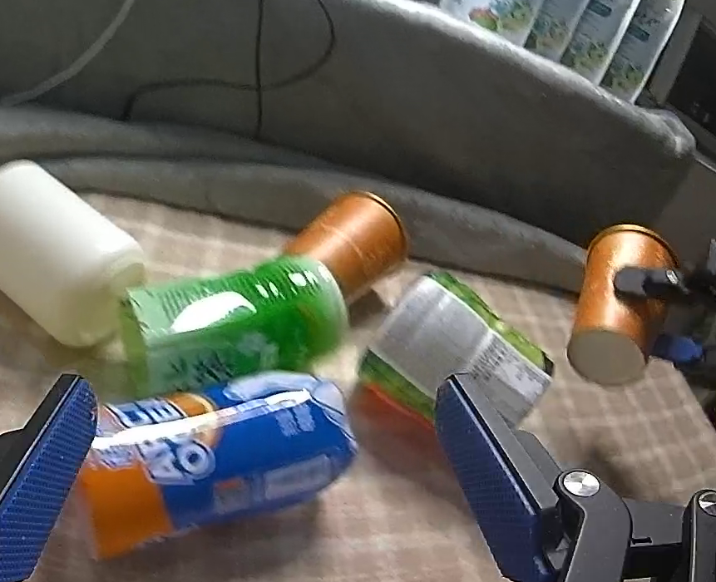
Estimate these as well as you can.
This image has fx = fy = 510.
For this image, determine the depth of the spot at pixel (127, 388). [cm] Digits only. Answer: 25.1
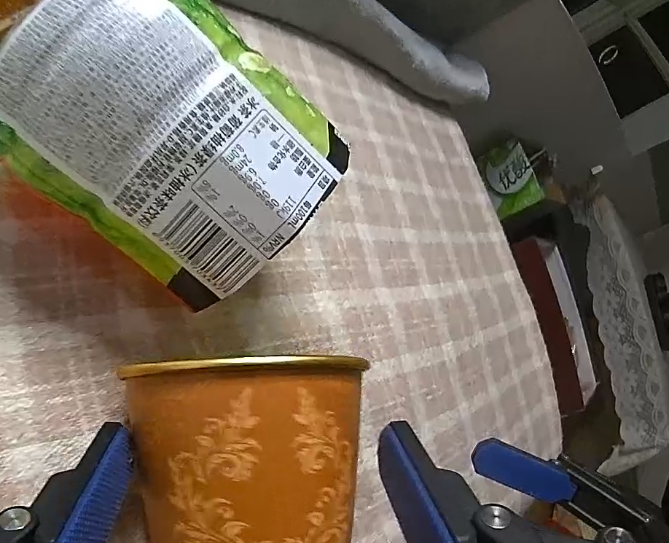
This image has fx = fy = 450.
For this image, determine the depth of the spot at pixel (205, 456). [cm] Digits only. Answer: 9.0
